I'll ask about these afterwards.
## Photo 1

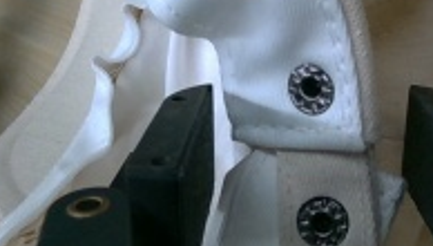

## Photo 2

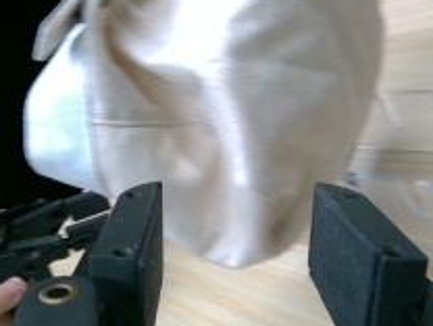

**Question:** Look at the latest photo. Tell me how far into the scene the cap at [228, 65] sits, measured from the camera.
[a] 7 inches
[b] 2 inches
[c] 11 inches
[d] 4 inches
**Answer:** a

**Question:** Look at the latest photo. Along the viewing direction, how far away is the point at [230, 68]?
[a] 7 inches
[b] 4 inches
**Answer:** a

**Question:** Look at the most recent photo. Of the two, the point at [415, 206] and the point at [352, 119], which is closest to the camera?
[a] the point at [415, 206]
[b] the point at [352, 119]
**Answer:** b

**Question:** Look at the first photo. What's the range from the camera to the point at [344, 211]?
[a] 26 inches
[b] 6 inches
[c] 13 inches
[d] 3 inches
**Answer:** d

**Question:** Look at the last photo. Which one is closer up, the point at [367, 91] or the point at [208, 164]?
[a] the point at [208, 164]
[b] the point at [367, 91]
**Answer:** a

